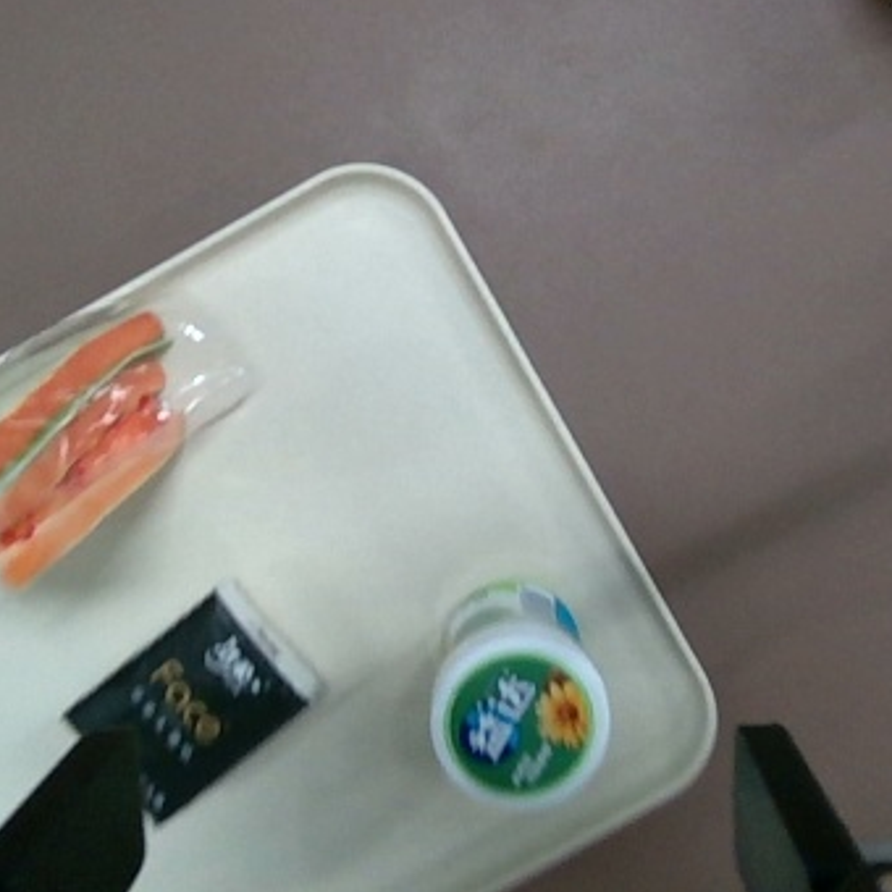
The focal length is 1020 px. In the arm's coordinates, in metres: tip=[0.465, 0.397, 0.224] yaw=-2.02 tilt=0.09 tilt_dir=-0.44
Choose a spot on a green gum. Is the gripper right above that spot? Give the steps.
Green gum: at (523, 717)
Going straight down, the gripper lands at: (488, 509)
Gap right in the image ~ 0.012 m
Gap up in the image ~ -0.050 m
Image right, in the arm's axes = (cos(yaw), sin(yaw)) = (cos(-2.02), sin(-2.02)) = (-0.434, -0.901)
Image up, in the arm's axes = (-sin(yaw), cos(yaw)) = (0.901, -0.434)
Move = gap right * image right + gap up * image up = 0.012 * (-0.434, -0.901) + (-0.050) * (0.901, -0.434) = (-0.050, 0.011) m
New position = tip + move = (0.465, 0.397) + (-0.050, 0.011) = (0.415, 0.408) m
Length of the move = sqrt((-0.050)**2 + 0.011**2) = 0.051 m
Lined up (within 0.02 m)? 0.051 >= 0.02, so no
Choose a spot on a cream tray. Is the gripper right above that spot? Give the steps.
Cream tray: at (449, 418)
Going straight down, the gripper lands at: (488, 509)
Gap right in the image ~ -0.014 m
Gap up in the image ~ 0.036 m
Image right, in the arm's axes = (cos(yaw), sin(yaw)) = (cos(-2.02), sin(-2.02)) = (-0.434, -0.901)
Image up, in the arm's axes = (-sin(yaw), cos(yaw)) = (0.901, -0.434)
Move = gap right * image right + gap up * image up = -0.014 * (-0.434, -0.901) + 0.036 * (0.901, -0.434) = (0.039, -0.003) m
New position = tip + move = (0.465, 0.397) + (0.039, -0.003) = (0.504, 0.394) m
Length of the move = sqrt(0.039**2 + (-0.003)**2) = 0.039 m
Lined up (within 0.02 m)? 0.039 >= 0.02, so no
